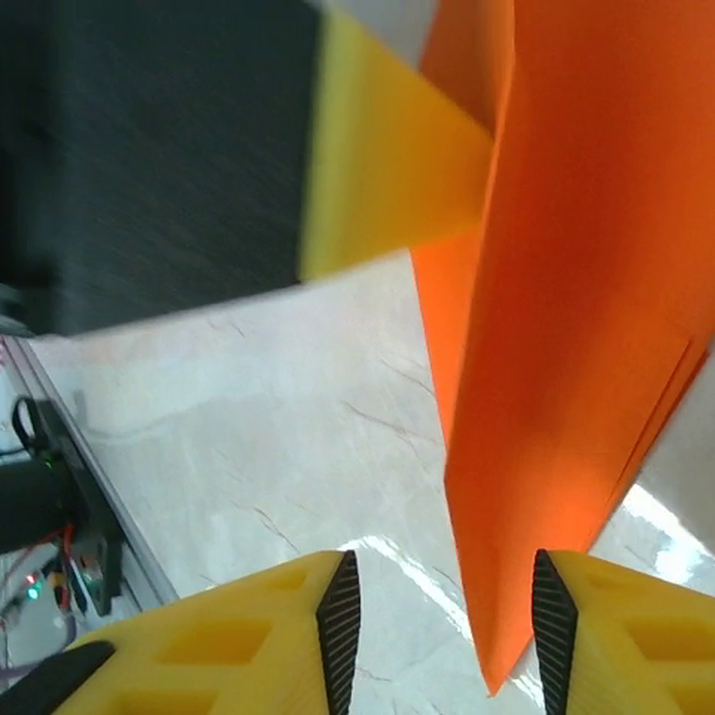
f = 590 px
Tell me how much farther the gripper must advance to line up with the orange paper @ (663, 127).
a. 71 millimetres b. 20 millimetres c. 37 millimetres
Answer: c. 37 millimetres
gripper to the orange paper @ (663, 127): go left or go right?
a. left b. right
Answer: b. right
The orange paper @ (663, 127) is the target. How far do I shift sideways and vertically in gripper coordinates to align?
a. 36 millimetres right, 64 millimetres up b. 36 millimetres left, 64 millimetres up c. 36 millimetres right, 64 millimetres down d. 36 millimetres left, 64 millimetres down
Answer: a. 36 millimetres right, 64 millimetres up
